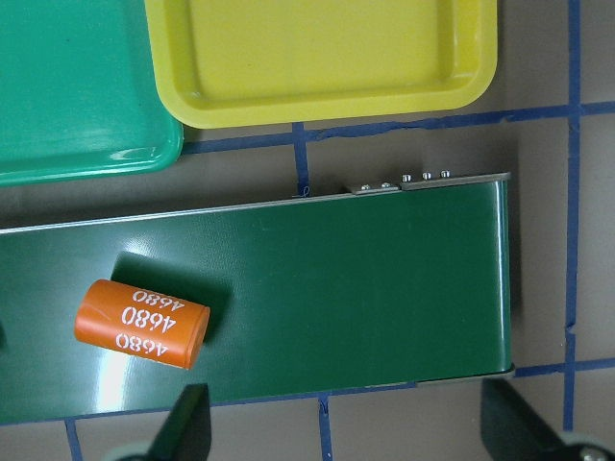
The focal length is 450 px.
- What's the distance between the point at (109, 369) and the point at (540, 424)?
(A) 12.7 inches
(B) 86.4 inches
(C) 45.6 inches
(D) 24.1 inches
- A
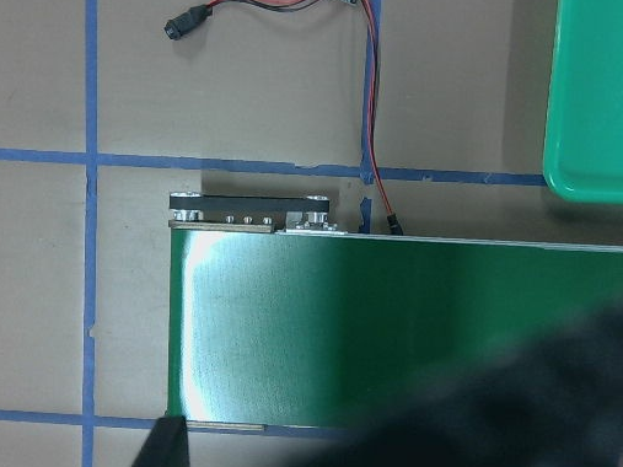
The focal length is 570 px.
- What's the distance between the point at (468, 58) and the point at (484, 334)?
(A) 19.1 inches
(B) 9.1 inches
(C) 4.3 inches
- B
